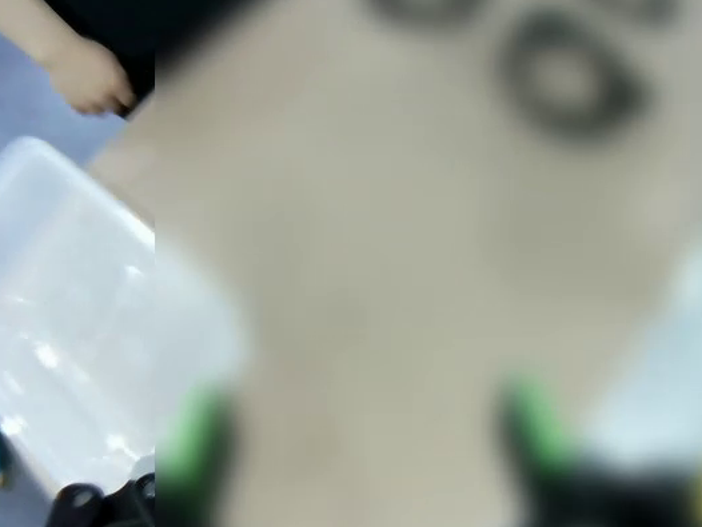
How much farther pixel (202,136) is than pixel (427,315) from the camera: 0.071 m.
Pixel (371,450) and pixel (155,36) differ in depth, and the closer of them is pixel (371,450).
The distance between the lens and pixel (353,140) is 0.489 m.
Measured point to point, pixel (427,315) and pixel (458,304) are 0.030 m apart.
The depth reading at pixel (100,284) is 0.461 m.
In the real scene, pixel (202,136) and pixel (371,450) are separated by 0.369 m, point to point.
